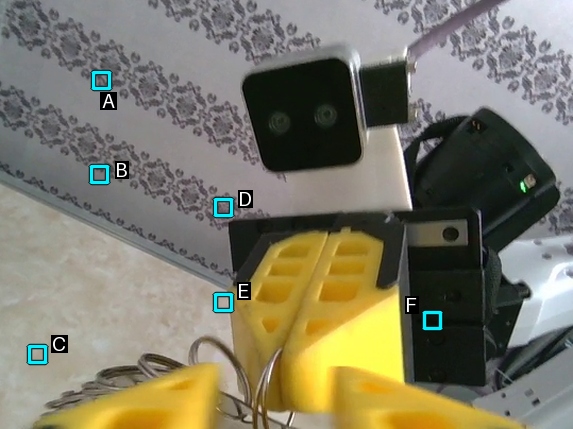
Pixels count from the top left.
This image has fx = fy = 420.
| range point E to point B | 295 millimeters |
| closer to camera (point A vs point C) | Point C |
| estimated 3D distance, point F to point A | 604 millimeters |
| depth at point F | 161 millimeters |
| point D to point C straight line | 350 millimeters |
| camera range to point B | 678 millimeters |
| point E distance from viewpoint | 624 millimeters |
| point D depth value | 690 millimeters |
